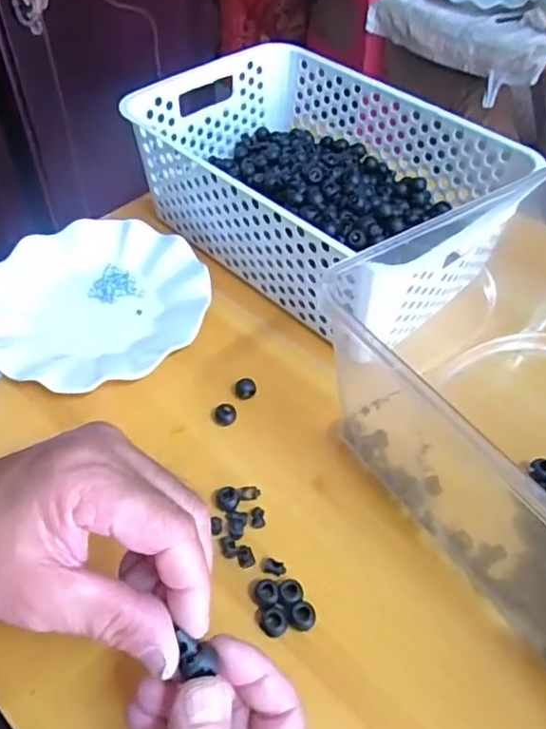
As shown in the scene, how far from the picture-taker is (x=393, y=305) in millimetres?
414

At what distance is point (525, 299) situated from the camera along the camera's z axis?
19.76 inches

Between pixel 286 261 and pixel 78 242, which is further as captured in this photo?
pixel 78 242

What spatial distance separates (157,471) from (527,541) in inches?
9.91

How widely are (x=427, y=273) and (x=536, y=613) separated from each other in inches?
8.66

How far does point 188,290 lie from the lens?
49.7 centimetres

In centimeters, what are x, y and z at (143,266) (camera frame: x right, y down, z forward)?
(-11.3, -8.6, 52.0)

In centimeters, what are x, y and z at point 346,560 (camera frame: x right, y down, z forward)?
(4.5, 12.1, 37.4)

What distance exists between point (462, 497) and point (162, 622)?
24.1 cm

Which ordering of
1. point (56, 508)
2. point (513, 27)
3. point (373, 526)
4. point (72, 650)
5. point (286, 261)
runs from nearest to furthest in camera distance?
point (56, 508)
point (72, 650)
point (373, 526)
point (286, 261)
point (513, 27)

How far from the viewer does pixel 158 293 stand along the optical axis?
0.507 meters

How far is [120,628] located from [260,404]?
0.231 meters

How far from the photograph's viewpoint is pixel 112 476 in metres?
0.224

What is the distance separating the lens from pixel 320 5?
4.237 feet

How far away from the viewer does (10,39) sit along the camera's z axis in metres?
0.789

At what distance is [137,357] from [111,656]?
211 millimetres

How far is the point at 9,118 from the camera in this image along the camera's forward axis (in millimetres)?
842

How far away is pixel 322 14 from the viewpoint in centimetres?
130.5

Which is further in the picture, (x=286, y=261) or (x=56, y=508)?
(x=286, y=261)

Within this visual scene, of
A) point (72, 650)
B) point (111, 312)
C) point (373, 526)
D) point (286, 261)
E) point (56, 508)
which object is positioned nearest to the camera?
point (56, 508)

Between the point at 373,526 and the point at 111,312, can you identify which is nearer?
the point at 373,526

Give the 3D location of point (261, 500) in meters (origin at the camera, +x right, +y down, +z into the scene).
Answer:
(-0.007, 0.089, 0.391)

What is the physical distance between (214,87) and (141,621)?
1.617ft
